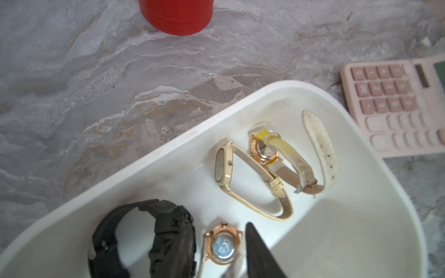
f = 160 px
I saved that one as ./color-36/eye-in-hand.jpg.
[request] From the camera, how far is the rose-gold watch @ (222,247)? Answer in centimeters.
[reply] 13.7 cm
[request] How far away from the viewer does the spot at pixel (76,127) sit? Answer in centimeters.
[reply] 14.5 cm
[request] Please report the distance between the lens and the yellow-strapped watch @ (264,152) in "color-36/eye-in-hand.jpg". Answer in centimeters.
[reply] 15.8 cm
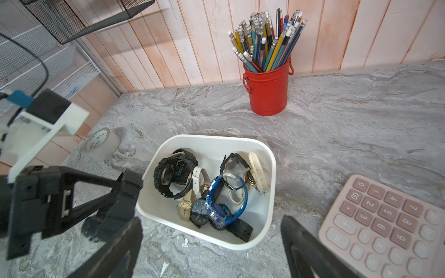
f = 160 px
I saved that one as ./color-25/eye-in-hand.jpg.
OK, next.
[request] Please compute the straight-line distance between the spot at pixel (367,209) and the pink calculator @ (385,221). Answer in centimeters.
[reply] 1.9 cm
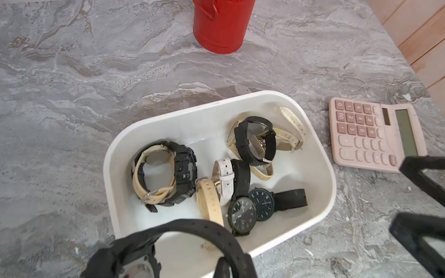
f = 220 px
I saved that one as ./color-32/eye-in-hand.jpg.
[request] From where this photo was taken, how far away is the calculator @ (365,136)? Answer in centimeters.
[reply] 33.9 cm
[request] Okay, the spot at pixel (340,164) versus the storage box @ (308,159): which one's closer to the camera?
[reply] The storage box @ (308,159)
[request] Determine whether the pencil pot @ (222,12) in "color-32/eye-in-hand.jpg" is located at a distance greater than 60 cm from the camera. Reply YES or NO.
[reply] NO
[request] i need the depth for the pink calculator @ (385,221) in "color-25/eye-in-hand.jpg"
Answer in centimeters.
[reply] 20.4 cm
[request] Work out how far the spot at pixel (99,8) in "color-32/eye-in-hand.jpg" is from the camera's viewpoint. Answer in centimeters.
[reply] 36.3 cm
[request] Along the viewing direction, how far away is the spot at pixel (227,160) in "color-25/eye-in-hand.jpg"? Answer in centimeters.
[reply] 29.3 cm
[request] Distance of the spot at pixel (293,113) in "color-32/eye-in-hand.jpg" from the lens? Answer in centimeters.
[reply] 28.1 cm
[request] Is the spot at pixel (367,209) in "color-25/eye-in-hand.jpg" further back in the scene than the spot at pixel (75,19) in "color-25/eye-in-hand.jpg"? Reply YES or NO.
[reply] NO
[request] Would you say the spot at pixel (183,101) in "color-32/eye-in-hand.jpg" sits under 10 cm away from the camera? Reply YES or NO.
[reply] NO
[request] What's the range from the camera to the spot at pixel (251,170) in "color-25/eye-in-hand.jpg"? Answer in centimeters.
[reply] 29.1 cm
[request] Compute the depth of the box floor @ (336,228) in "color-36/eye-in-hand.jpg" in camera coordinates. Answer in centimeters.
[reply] 14.9 cm
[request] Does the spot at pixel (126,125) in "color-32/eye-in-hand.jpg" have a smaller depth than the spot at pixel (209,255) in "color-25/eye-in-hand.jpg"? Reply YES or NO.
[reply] NO
